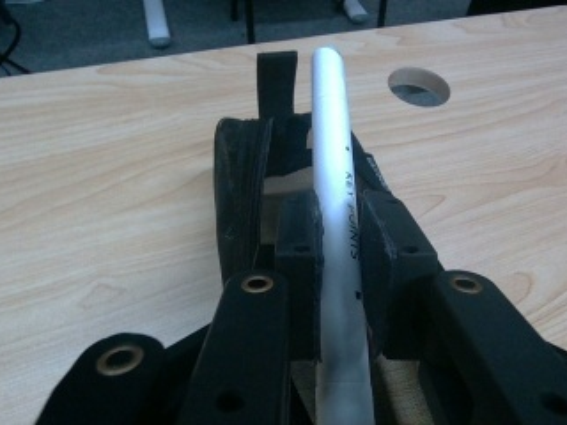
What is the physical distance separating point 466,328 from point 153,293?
0.547 ft

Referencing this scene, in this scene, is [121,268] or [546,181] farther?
[546,181]

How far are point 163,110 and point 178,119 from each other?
14 mm

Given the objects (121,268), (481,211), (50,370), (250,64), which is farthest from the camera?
(250,64)

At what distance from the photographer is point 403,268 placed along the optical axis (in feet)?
0.244

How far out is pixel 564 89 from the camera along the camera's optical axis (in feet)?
0.995

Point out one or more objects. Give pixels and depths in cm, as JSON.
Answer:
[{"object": "black pouch", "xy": [240, 190], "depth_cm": 15.9}, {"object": "wooden table", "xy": [68, 177], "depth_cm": 23.6}]

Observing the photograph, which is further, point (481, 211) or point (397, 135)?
point (397, 135)

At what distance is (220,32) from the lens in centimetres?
141.8

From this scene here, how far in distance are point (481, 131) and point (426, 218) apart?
0.096m

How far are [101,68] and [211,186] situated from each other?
5.80 inches

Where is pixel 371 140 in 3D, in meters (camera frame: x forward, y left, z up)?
(0.262, -0.060, 0.049)

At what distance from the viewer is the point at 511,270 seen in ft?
0.681

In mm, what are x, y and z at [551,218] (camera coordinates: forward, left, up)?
(228, -166, -4)

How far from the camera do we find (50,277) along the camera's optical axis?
19.9 centimetres

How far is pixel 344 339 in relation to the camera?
0.292 feet

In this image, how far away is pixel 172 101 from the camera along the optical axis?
0.278m

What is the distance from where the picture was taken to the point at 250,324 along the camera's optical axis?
62 mm
